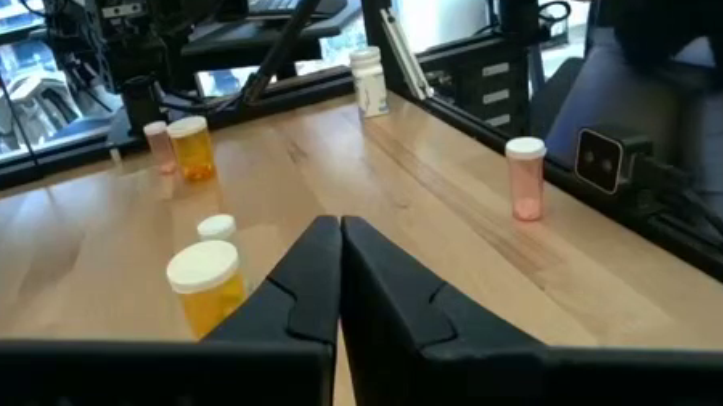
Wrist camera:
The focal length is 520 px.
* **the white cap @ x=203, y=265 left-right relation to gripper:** left
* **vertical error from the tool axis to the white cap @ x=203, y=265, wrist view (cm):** 12.2 down
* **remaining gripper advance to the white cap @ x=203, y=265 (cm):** 18.2
